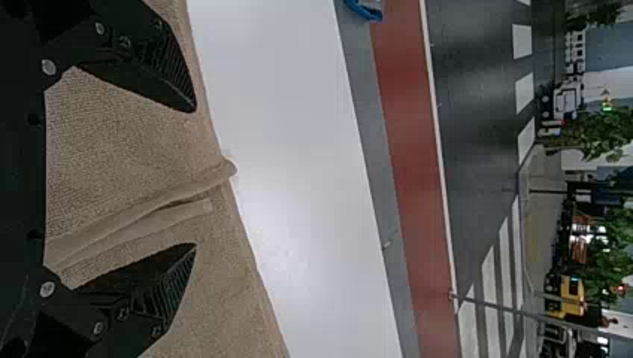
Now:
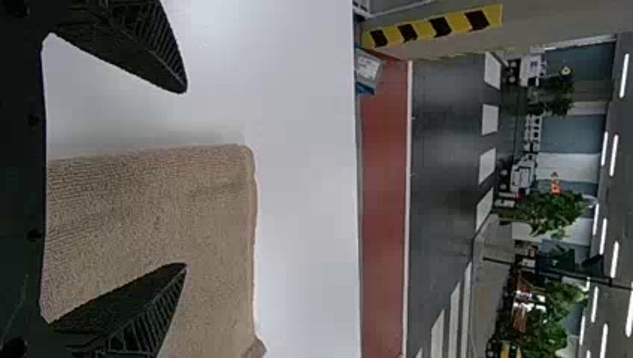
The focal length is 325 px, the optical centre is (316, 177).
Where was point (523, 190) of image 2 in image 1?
[569, 114]
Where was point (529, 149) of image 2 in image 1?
[572, 71]
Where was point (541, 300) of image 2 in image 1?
[601, 230]
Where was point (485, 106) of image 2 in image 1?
[515, 26]
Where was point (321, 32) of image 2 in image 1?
out of view
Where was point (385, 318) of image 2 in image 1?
[430, 257]
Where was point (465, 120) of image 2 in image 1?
[492, 45]
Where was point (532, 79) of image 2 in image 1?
out of view
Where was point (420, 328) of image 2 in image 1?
[469, 267]
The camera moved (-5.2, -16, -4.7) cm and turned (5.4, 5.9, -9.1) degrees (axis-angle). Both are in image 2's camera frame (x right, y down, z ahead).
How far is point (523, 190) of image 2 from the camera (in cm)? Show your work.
Same point in image 1: (569, 114)
Lens distortion: small
With the camera's turn undone = (569, 114) rotated by (-5.4, -5.9, 9.1) degrees = (521, 183)
Disparity in y = 183 - 190 = -7 px, too small to triangulate
Depth by eye ≈ 835.2 cm
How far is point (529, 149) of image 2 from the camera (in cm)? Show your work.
Same point in image 1: (572, 71)
Lens distortion: small
With the camera's turn undone = (572, 71) rotated by (-5.4, -5.9, 9.1) degrees = (527, 145)
Disparity in y = 145 - 149 = -4 px, too small to triangulate
Depth by eye ≈ 1244.5 cm
